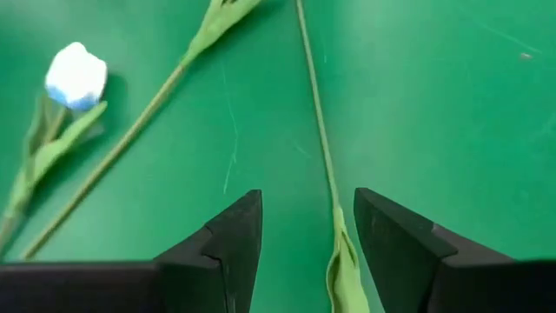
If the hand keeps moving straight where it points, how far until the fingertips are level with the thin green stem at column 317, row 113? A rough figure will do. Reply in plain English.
The gripper's remaining advance to be level with the thin green stem at column 317, row 113 is 0.12 m.

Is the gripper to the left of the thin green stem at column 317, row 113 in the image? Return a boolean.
true

